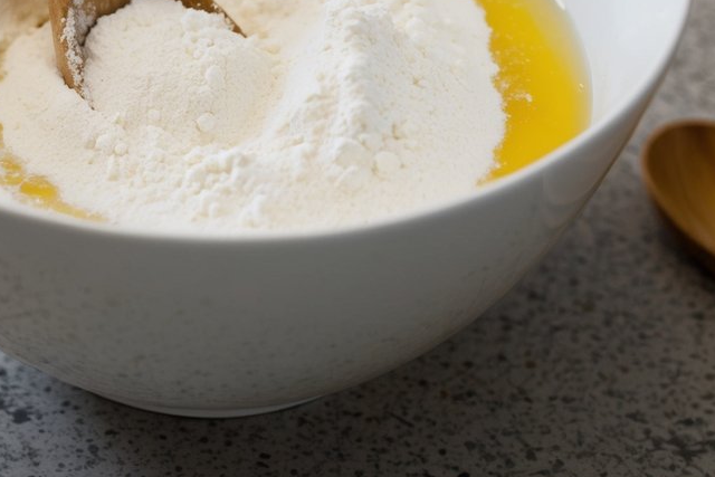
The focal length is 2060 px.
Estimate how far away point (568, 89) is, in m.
0.572
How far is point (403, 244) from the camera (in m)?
0.452
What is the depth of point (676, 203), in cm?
60.2
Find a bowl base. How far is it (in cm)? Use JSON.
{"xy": [206, 412], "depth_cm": 52.9}
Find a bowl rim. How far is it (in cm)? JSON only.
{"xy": [220, 237], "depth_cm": 44.2}
